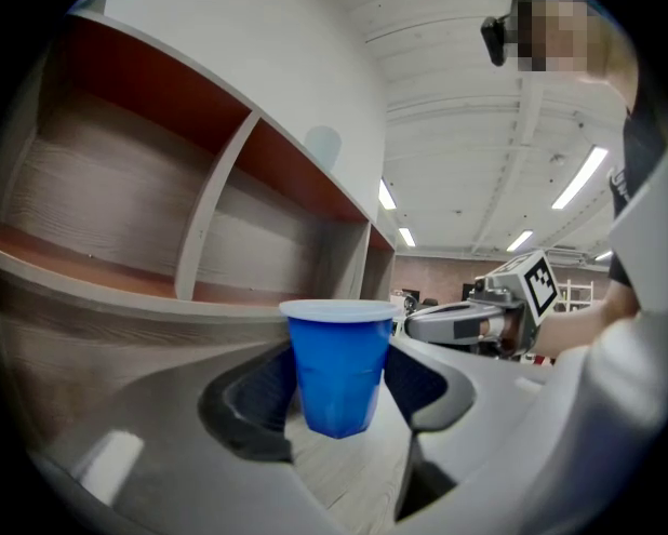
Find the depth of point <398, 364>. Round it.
About 7 cm from the camera.
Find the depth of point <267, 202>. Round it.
About 30 cm from the camera.
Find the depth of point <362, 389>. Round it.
About 7 cm from the camera.
